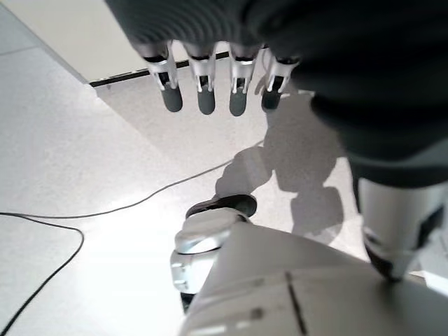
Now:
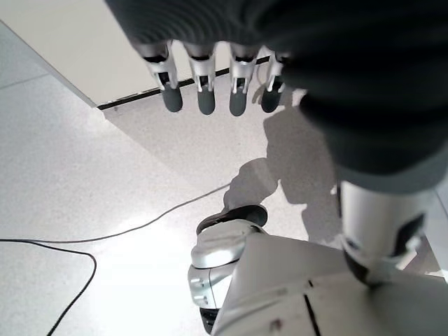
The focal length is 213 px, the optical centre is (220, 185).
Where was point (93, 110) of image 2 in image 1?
[85, 87]
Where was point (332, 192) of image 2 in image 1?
[324, 186]
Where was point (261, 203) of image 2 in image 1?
[252, 193]
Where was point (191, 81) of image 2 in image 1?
[187, 65]
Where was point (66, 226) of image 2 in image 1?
[55, 203]
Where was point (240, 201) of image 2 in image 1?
[231, 190]
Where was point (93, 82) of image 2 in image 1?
[85, 57]
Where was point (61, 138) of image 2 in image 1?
[52, 114]
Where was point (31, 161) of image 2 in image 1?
[20, 135]
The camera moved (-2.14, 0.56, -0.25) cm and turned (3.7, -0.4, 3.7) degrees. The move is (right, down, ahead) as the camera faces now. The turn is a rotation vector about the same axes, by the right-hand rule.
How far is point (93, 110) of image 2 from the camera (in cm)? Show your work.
Match in image 1: (85, 87)
Lens distortion: small
Corrected for the turn = (85, 87) rotated by (-3.7, 0.4, -3.7) degrees = (85, 112)
Disparity in x = 85 - 93 = -8 px, too small to triangulate
Depth by eye ≈ 65.6 cm
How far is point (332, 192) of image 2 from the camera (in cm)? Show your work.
Match in image 1: (324, 186)
Lens distortion: small
Corrected for the turn = (324, 186) rotated by (-3.7, 0.4, -3.7) degrees = (326, 193)
Disparity in x = 326 - 332 = -6 px, too small to triangulate
Depth by eye ≈ 66.0 cm
